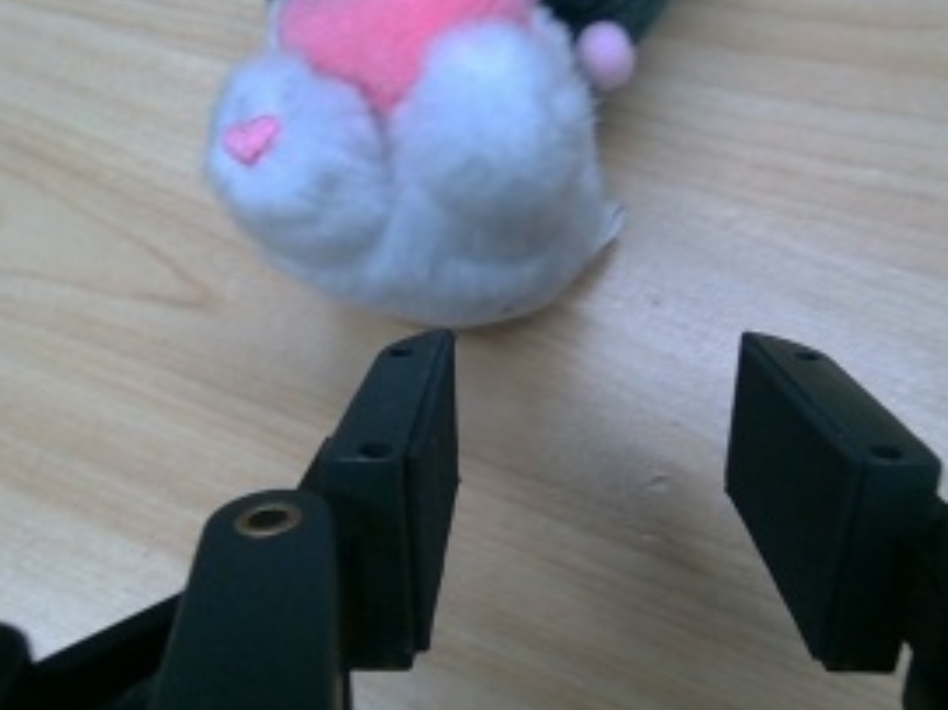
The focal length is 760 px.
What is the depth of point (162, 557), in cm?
12.3
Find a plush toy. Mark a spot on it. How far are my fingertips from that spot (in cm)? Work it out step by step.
Where the fingertips would meet: at (594, 411), depth ≈ 11.2 cm
Plush toy: at (404, 159), depth ≈ 9.3 cm
Ahead = object depth − fingertip depth = 9.3 − 11.2 = -1.9 cm
Right of the fingertips ≈ -2.5 cm
Down from the fingertips ≈ -3.2 cm
Total distance = √(ahead² + right² + down²) = √((-1.9)² + (-2.5)² + (-3.2)²) = 4.5 cm
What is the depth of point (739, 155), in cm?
14.4
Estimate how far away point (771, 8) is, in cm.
15.5
